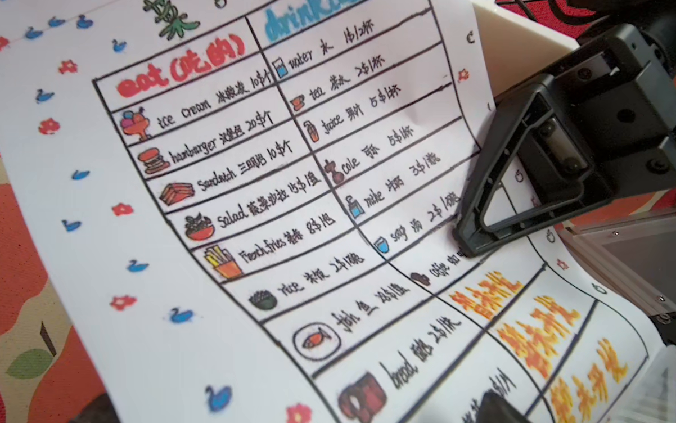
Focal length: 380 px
estimated depth of the spot at (357,277): 140 mm
camera range to the spot at (493,9): 170 mm
the spot at (231,8) vs the spot at (399,69) closest: the spot at (231,8)
the spot at (253,113) depth from viewpoint: 144 mm
spatial distance the spot at (399,69) to the spot at (357,277): 87 mm
depth to the spot at (203,115): 136 mm
the spot at (264,153) range from camera: 144 mm
